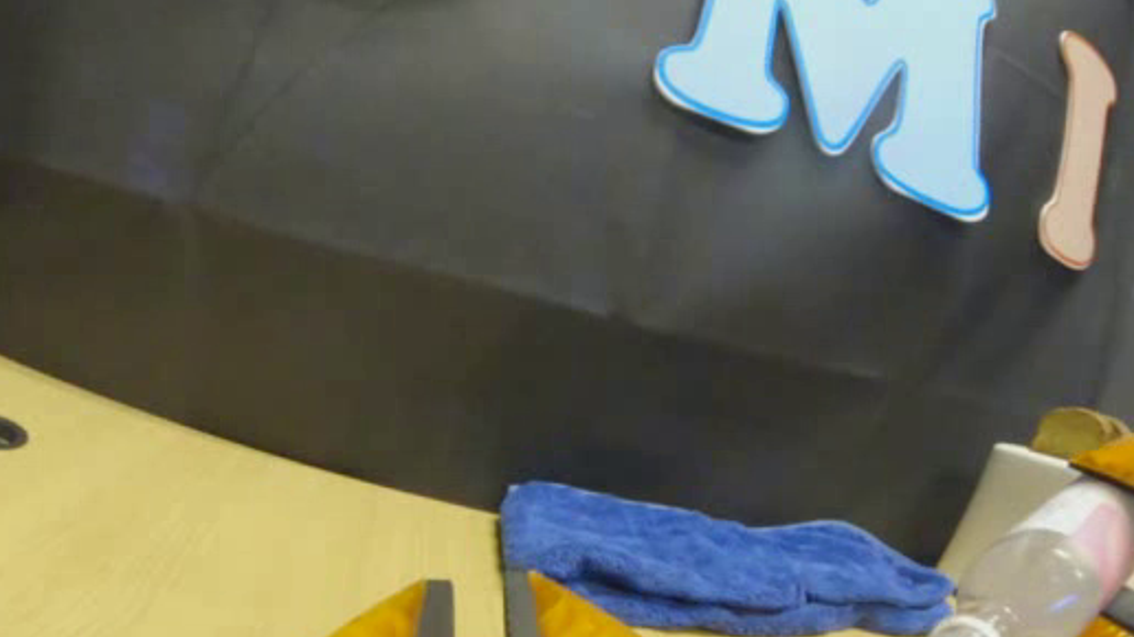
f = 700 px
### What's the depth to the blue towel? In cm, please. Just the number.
39.2

